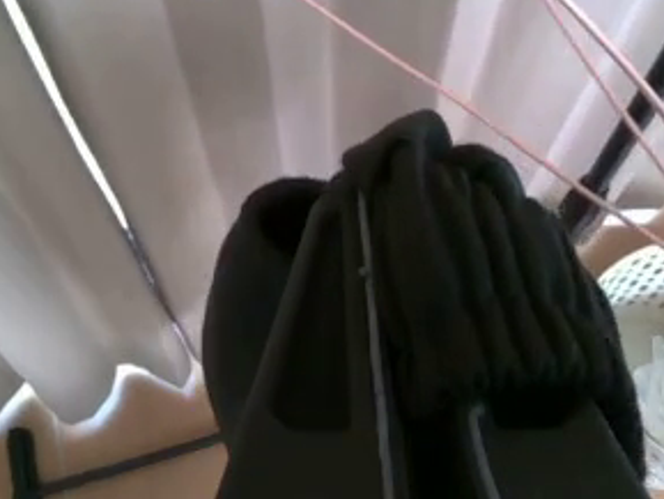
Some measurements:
<question>Please determine how far apart the spot at (212, 81) and the spot at (400, 17) are.
A) 32 inches B) 21 inches C) 13 inches D) 9 inches</question>
<answer>D</answer>
<question>What's the distance from my viewpoint to the spot at (116, 109)?
A) 44 inches B) 31 inches</question>
<answer>B</answer>
<question>The spot at (157, 12) and the spot at (51, 438): which one is nearer to the camera?
A) the spot at (51, 438) B) the spot at (157, 12)</question>
<answer>B</answer>
<question>does the spot at (338, 5) sit further than 24 inches away from the lens
A) Yes B) No</question>
<answer>A</answer>
<question>what depth is the spot at (187, 86) at
A) 16 inches B) 33 inches</question>
<answer>B</answer>
<question>What's the distance from my viewpoint to the spot at (212, 81)?
A) 32 inches B) 13 inches C) 20 inches</question>
<answer>A</answer>
